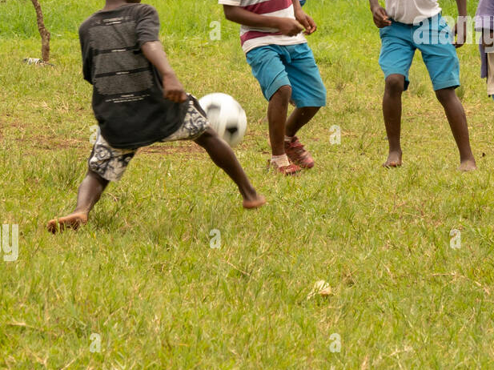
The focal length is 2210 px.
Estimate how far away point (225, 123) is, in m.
13.58
